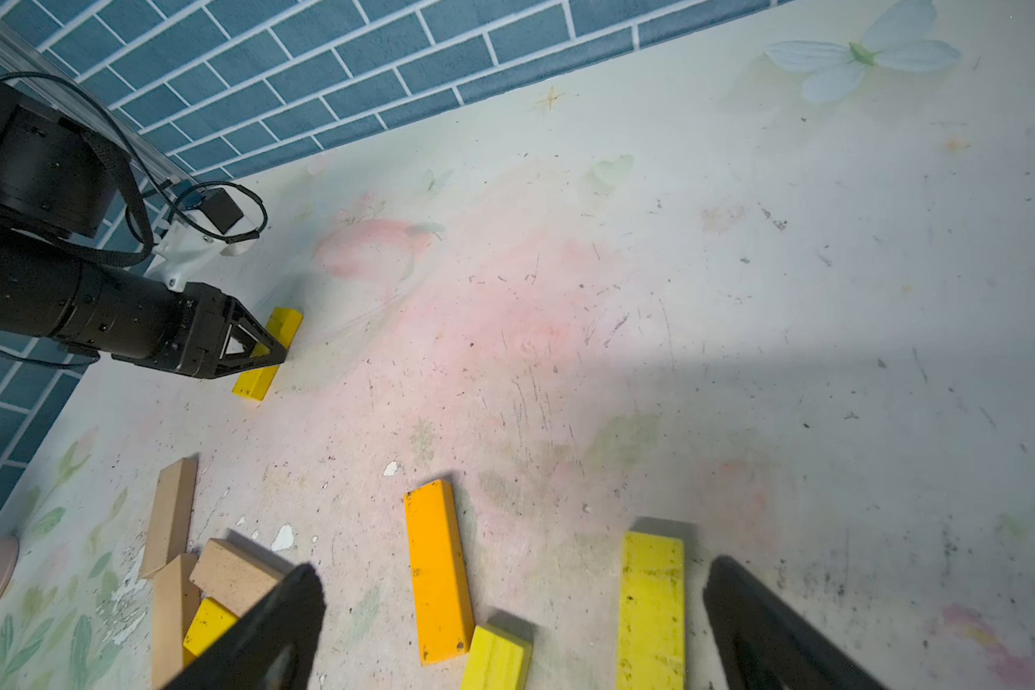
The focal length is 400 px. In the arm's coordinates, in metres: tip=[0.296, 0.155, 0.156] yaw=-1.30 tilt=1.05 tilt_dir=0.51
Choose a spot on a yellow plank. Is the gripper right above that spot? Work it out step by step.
Yellow plank: at (500, 651)
Going straight down, the gripper lands at: (612, 592)
Error right in the picture ≈ -0.059 m
Error up in the picture ≈ -0.025 m
Picture right, in the arm's axes = (cos(yaw), sin(yaw)) = (cos(-1.30), sin(-1.30)) = (0.267, -0.964)
Picture up, in the arm's axes = (-sin(yaw), cos(yaw)) = (0.964, 0.267)
Move = error right × picture right + error up × picture up = -0.059 × (0.267, -0.964) + (-0.025) × (0.964, 0.267) = (-0.040, 0.050) m
New position = tip + move = (0.296, 0.155) + (-0.040, 0.050) = (0.256, 0.205) m
Length of the move = √((-0.040)² + 0.050²) = 0.064 m
Lined up (within 0.02 m)? 0.064 ≥ 0.02, so no
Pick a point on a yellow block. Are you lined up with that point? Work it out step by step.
Yellow block: at (649, 644)
Going straight down, the gripper lands at: (612, 592)
Error right in the picture ≈ 0.016 m
Error up in the picture ≈ -0.020 m
Picture right, in the arm's axes = (cos(yaw), sin(yaw)) = (cos(-1.30), sin(-1.30)) = (0.267, -0.964)
Picture up, in the arm's axes = (-sin(yaw), cos(yaw)) = (0.964, 0.267)
Move = error right × picture right + error up × picture up = 0.016 × (0.267, -0.964) + (-0.020) × (0.964, 0.267) = (-0.015, -0.021) m
New position = tip + move = (0.296, 0.155) + (-0.015, -0.021) = (0.281, 0.134) m
Length of the move = √((-0.015)² + (-0.021)²) = 0.026 m
Lined up (within 0.02 m)? 0.026 ≥ 0.02, so no
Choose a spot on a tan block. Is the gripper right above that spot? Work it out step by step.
Tan block: at (233, 578)
Going straight down, the gripper lands at: (612, 592)
Error right in the picture ≈ -0.272 m
Error up in the picture ≈ 0.008 m
Picture right, in the arm's axes = (cos(yaw), sin(yaw)) = (cos(-1.30), sin(-1.30)) = (0.267, -0.964)
Picture up, in the arm's axes = (-sin(yaw), cos(yaw)) = (0.964, 0.267)
Move = error right × picture right + error up × picture up = -0.272 × (0.267, -0.964) + 0.008 × (0.964, 0.267) = (-0.065, 0.264) m
New position = tip + move = (0.296, 0.155) + (-0.065, 0.264) = (0.231, 0.419) m
Length of the move = √((-0.065)² + 0.264²) = 0.272 m
Lined up (within 0.02 m)? 0.272 ≥ 0.02, so no
